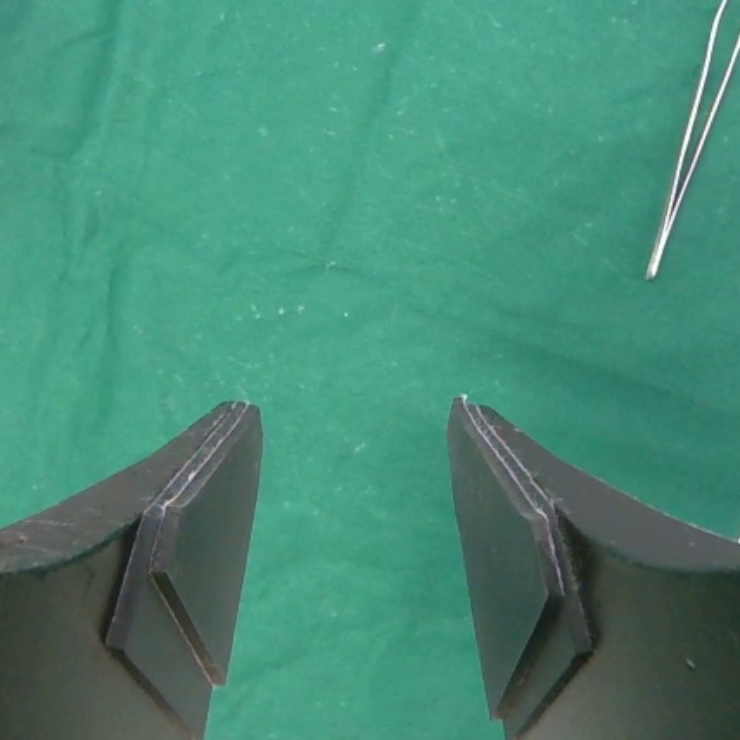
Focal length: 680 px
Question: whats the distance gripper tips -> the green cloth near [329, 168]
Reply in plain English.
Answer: The Euclidean distance from the gripper fingertips to the green cloth is 182 millimetres.

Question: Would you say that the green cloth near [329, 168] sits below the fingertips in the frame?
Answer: No.

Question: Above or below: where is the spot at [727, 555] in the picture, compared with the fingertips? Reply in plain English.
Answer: In the picture, the spot at [727, 555] is below the fingertips.

